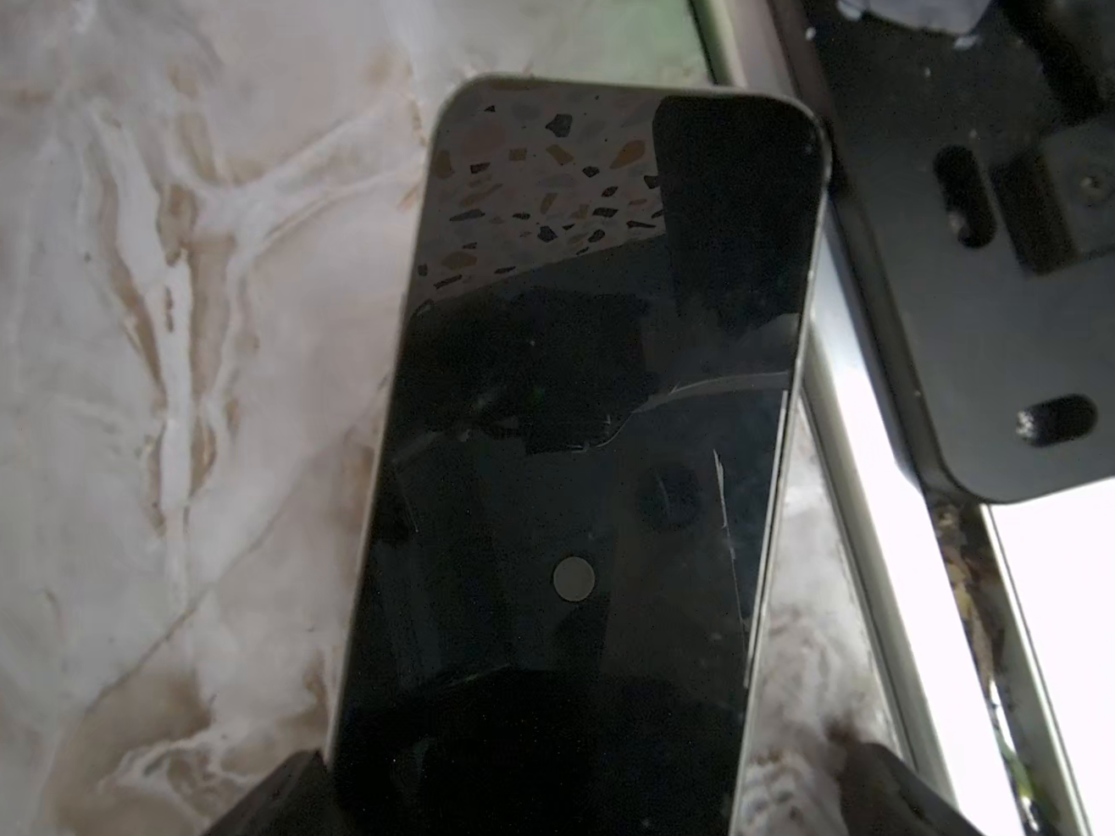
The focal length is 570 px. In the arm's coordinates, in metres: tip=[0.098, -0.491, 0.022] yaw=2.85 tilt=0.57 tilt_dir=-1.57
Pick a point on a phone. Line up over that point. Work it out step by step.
Phone: at (535, 750)
Going straight down, the gripper lands at: (584, 792)
Offset right in the picture ≈ -0.007 m
Offset up in the picture ≈ 0.007 m
Picture right, in the arm's axes = (cos(yaw), sin(yaw)) = (cos(2.85), sin(2.85)) = (-0.958, 0.287)
Picture up, in the arm's axes = (-sin(yaw), cos(yaw)) = (-0.287, -0.958)
Move = offset right · picture right + offset up · picture up = -0.007 · (-0.958, 0.287) + 0.007 · (-0.287, -0.958) = (0.005, -0.009) m
New position = tip + move = (0.098, -0.491) + (0.005, -0.009) = (0.103, -0.500) m
Distance to move = √(0.005² + (-0.009)²) = 0.010 m
Lined up already (within 0.02 m)? 0.010 < 0.02, so yes
